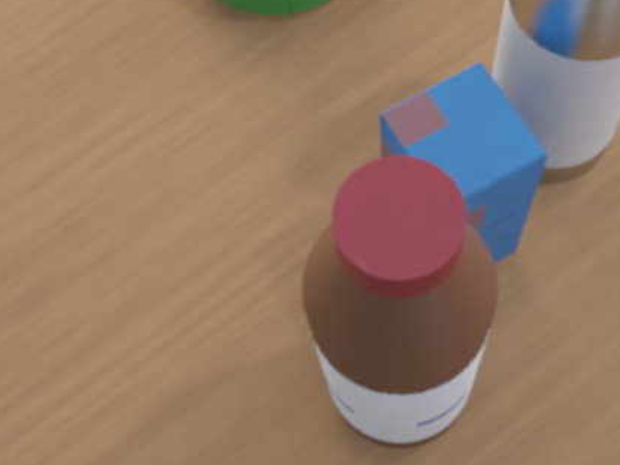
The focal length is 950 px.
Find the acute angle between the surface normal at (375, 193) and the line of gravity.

About 0 degrees

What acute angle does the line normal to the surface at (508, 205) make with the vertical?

About 90 degrees

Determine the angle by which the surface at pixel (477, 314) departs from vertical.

About 23 degrees

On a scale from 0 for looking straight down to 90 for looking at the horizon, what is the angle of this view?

About 22 degrees

